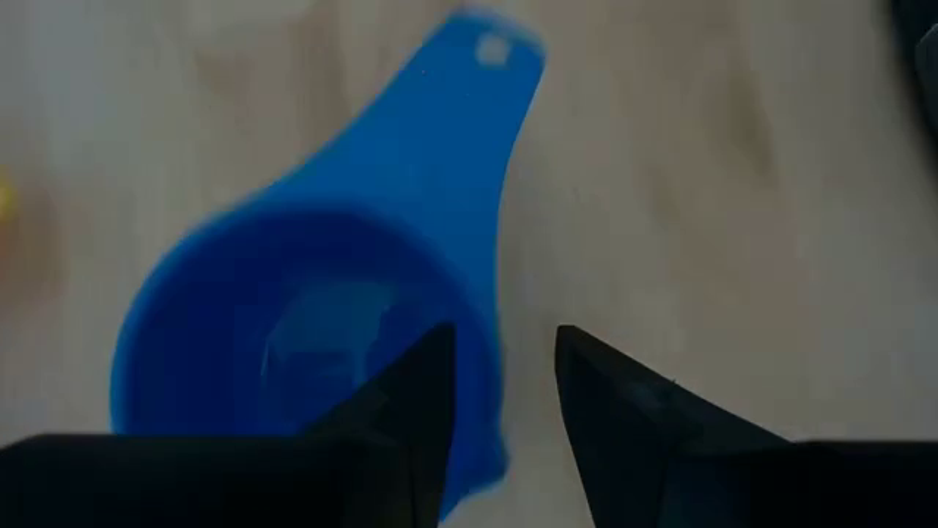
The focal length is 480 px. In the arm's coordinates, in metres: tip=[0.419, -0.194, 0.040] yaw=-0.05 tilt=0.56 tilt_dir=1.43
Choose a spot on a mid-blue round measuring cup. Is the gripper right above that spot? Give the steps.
Mid-blue round measuring cup: at (295, 294)
Where the gripper would land: (498, 355)
Gap right in the image ≈ -0.059 m
Gap up in the image ≈ 0.016 m
Image right, in the arm's axes = (cos(yaw), sin(yaw)) = (cos(-0.05), sin(-0.05)) = (0.999, -0.050)
Image up, in the arm's axes = (-sin(yaw), cos(yaw)) = (0.050, 0.999)
Move = gap right · image right + gap up · image up = -0.059 · (0.999, -0.050) + 0.016 · (0.050, 0.999) = (-0.058, 0.019) m
New position = tip + move = (0.419, -0.194) + (-0.058, 0.019) = (0.361, -0.175) m
Distance to move = √((-0.058)² + 0.019²) = 0.061 m
Lined up (within 0.02 m)? 0.061 ≥ 0.02, so no
